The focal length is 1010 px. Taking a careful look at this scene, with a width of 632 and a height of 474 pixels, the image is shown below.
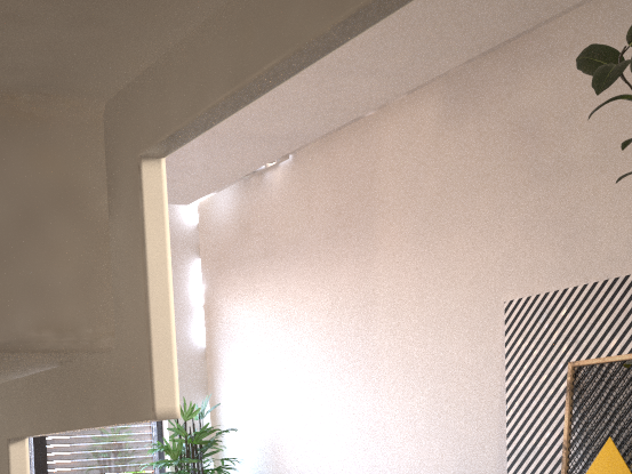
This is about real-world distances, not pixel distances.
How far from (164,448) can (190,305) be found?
1562 millimetres

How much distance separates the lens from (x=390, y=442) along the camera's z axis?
7.02m

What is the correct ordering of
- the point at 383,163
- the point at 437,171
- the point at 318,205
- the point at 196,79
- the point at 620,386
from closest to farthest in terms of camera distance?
the point at 196,79 → the point at 620,386 → the point at 437,171 → the point at 383,163 → the point at 318,205

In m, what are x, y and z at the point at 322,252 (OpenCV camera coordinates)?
(0.05, 0.12, 7.81)

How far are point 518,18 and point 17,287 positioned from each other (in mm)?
5357

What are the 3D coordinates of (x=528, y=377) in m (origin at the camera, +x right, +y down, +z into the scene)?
(1.23, 0.82, 5.97)

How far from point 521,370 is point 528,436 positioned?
1.29 ft

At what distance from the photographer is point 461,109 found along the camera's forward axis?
6685 millimetres

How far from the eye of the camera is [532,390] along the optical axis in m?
5.94

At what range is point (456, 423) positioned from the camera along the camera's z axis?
21.3 ft

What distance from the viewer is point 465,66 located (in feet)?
21.9

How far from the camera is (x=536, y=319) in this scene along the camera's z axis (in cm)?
600

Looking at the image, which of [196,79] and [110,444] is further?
[110,444]

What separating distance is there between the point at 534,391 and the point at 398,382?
50.3 inches

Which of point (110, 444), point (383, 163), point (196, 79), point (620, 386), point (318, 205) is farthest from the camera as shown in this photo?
point (110, 444)

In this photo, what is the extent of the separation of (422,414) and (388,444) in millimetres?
426

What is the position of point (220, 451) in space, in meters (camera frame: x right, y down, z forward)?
(-0.85, 1.92, 8.92)

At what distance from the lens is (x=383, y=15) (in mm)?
481

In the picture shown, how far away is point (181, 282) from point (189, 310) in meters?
0.26

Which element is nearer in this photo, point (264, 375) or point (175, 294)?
point (264, 375)

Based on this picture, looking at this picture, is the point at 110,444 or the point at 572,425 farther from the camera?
the point at 110,444

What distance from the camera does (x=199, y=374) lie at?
913 cm

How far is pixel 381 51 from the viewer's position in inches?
235
